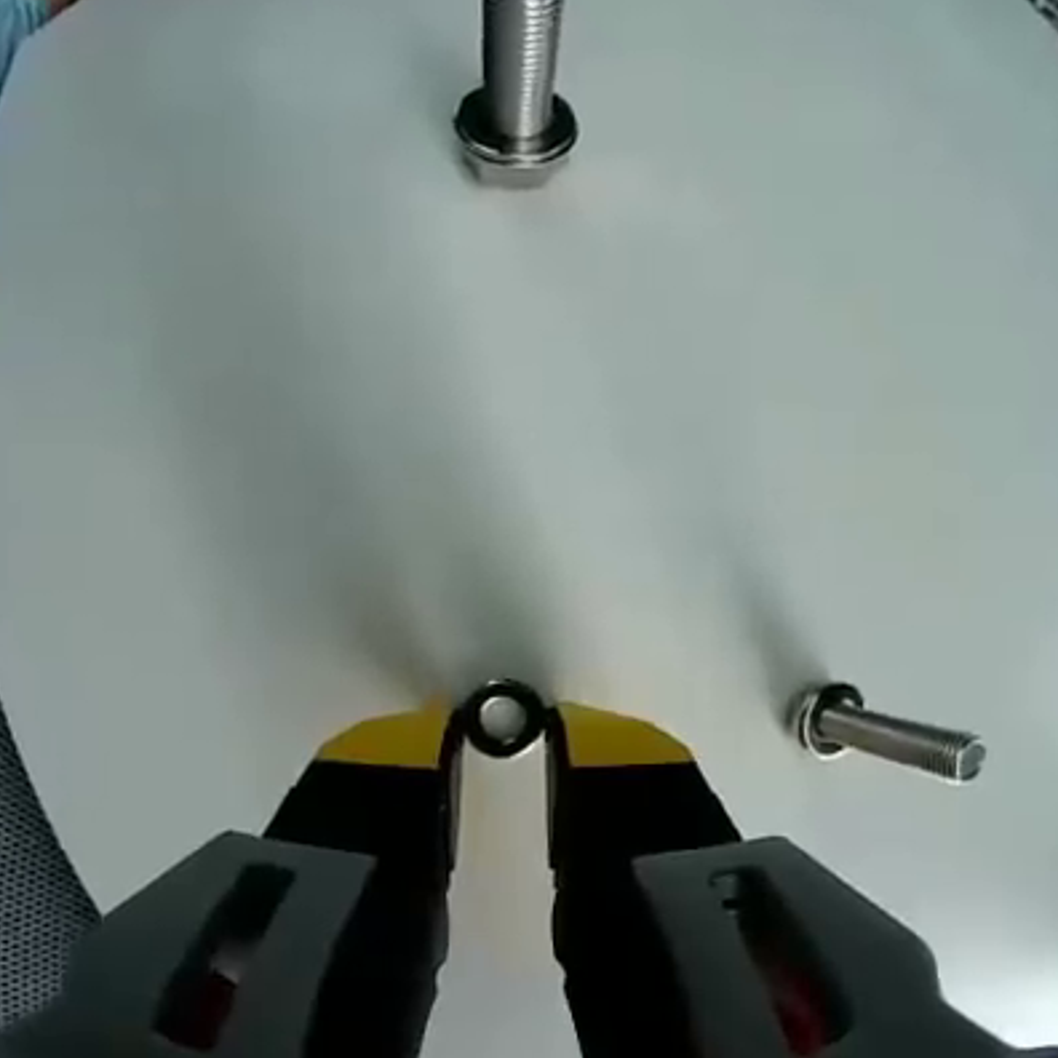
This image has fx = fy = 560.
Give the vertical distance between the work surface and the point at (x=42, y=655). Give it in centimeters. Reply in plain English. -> It's 0.0 centimeters up.
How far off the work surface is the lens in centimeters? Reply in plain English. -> The camera is at 13.8 centimeters.
